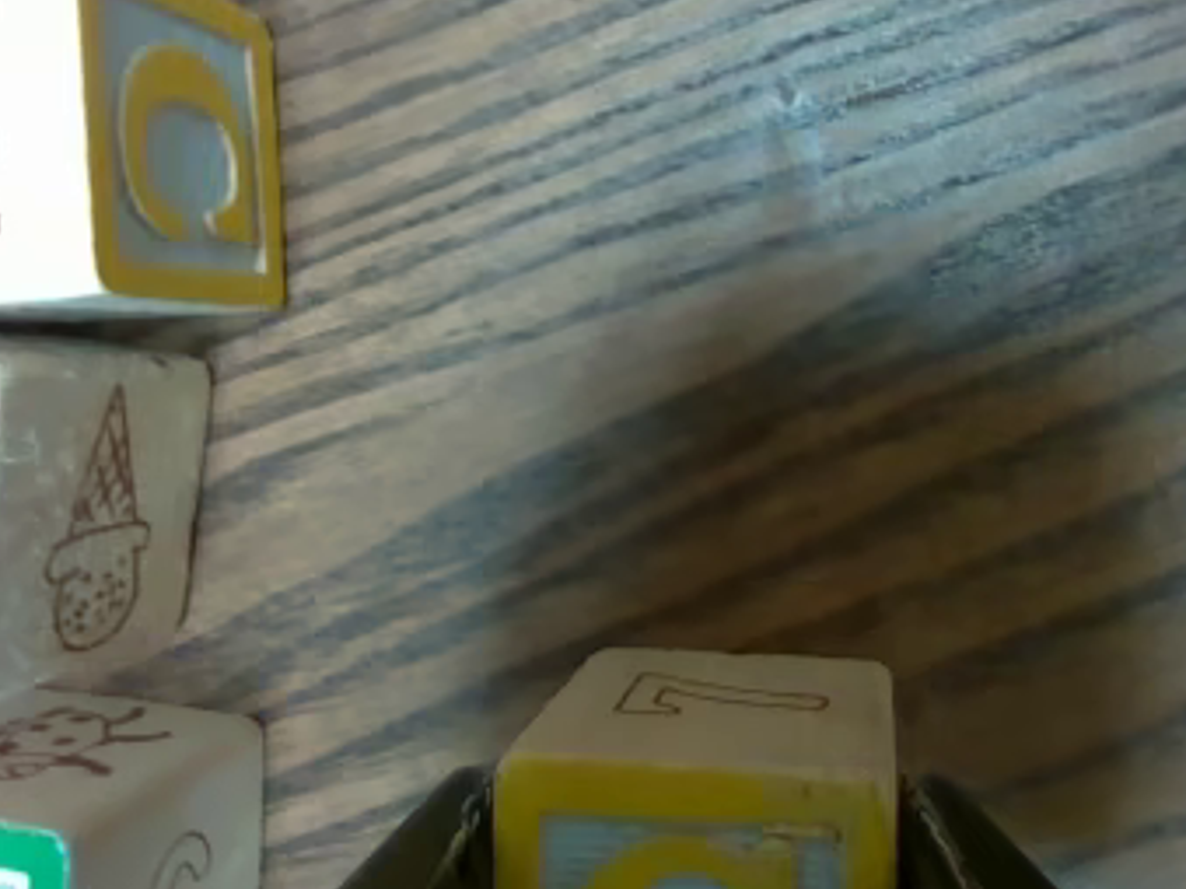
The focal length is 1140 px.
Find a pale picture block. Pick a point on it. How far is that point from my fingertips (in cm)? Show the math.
Where the fingertips would meet: at (693, 836), depth: about 9.5 cm
Pale picture block: at (694, 778), depth: about 7.9 cm
Forward = object depth - fingertip depth = 7.9 - 9.5 = -1.6 cm
Right of the fingertips: about 0.0 cm
Down from the fingertips: about -1.0 cm
Distance = sqrt(forward^2 + right^2 + down^2) = sqrt((-1.6)^2 + 0.0^2 + (-1.0)^2) = 1.9 cm
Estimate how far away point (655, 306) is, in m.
0.11
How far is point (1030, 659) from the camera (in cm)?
10.6
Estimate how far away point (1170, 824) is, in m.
0.10
